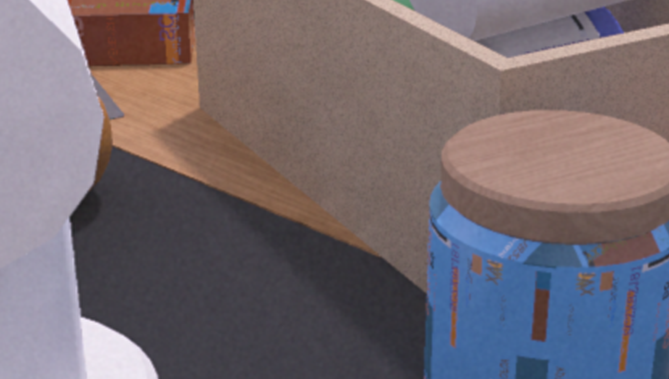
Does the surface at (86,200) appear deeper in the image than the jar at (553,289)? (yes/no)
yes
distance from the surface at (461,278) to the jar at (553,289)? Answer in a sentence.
The actual distance between the surface at (461,278) and the jar at (553,289) is close to 0.033 m.
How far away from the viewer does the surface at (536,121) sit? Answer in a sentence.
The range from the camera to the surface at (536,121) is 0.482 m.
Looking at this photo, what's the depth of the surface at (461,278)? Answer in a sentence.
Seen from the camera, the surface at (461,278) lies at a depth of 0.446 m.
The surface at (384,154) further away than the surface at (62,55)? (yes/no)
yes
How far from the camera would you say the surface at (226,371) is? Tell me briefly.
The depth at the surface at (226,371) is 0.529 m.
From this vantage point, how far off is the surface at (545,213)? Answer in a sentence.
Seen from the camera, the surface at (545,213) lies at a depth of 0.422 m.
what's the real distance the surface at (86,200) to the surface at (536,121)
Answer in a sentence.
Measured in 3D, the distance from the surface at (86,200) to the surface at (536,121) is 0.280 m.
